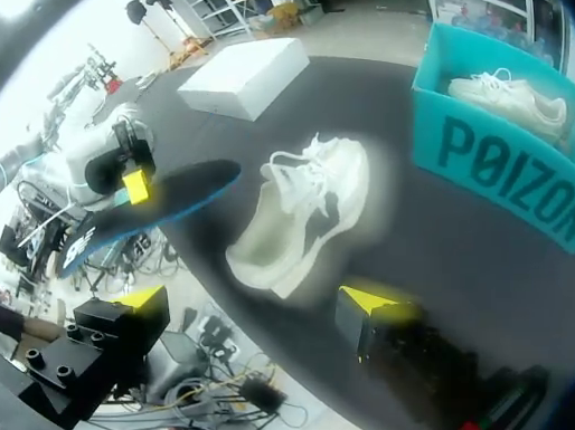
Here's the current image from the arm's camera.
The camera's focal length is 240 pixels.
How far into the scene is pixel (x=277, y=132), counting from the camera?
Somewhere near 20.7 inches.

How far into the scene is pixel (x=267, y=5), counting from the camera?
Somewhere near 104.8 inches.

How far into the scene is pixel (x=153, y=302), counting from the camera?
Somewhere near 3.4 inches.

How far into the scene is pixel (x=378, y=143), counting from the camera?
Somewhere near 16.2 inches.

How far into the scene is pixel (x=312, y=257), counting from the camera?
Somewhere near 13.7 inches.

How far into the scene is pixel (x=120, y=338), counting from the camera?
Somewhere near 2.3 inches.

